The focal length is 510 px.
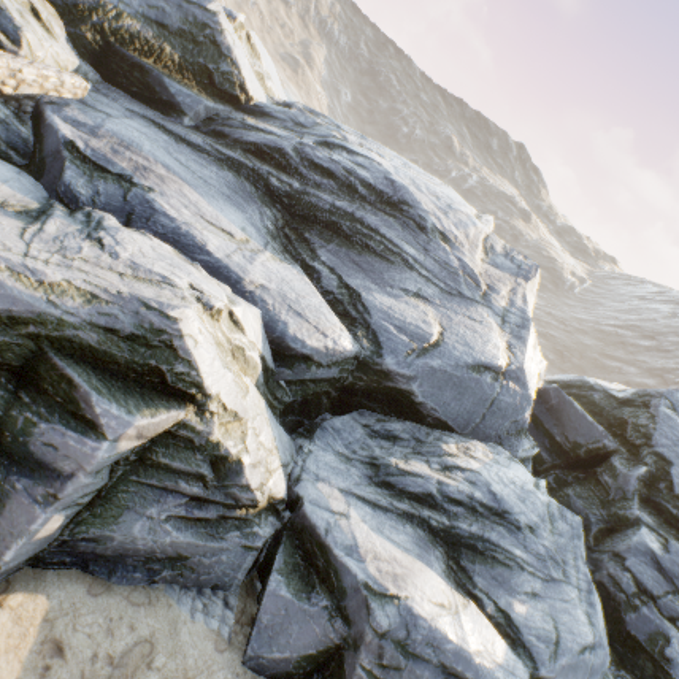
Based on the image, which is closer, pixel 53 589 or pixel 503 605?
pixel 53 589

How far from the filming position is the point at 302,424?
11.9 meters

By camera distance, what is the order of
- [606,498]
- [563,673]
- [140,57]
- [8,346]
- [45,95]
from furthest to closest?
[140,57]
[606,498]
[45,95]
[563,673]
[8,346]

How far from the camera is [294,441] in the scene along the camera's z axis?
1085 cm

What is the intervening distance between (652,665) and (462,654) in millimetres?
5924

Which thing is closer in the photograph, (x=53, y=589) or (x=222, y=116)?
(x=53, y=589)

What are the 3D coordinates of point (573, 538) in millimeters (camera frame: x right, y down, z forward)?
(5118, 4282, 11207)

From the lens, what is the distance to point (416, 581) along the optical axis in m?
8.52

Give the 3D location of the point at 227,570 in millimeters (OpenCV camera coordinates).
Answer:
(-1749, 3623, 8532)

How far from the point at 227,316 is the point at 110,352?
2.21m

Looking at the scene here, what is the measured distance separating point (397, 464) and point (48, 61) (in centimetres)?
1297

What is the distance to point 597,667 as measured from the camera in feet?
30.2

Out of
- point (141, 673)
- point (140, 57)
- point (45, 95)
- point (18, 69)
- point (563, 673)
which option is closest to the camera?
point (141, 673)

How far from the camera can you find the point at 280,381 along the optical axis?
10.5 m

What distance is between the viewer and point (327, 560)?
8362mm

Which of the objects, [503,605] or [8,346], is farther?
[503,605]

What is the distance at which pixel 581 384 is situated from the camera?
19863 millimetres

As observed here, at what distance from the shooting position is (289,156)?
1526 centimetres

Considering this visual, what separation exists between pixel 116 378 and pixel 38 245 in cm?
216

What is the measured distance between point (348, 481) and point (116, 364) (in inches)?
203

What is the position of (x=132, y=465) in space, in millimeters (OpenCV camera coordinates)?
(-2822, 1694, 7315)

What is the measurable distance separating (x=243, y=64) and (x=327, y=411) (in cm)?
1349

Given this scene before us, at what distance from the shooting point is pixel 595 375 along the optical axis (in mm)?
75017
